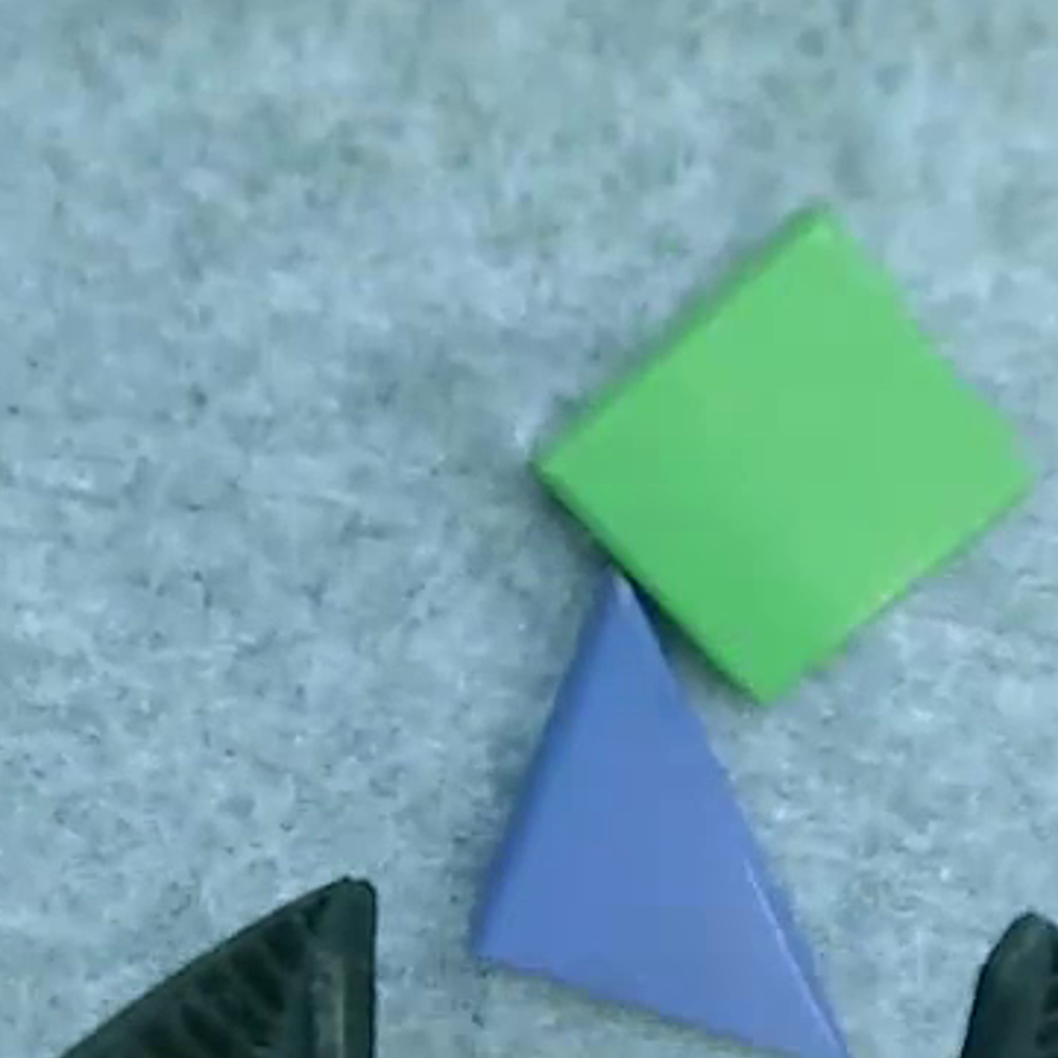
Prompt: What distance separates the green square from the camera? No need to be exact. Don't use digits.
Response: thirteen centimetres

Prompt: In the real world, how wide is the green square? No need to be exact. Don't use digits.
Response: three centimetres

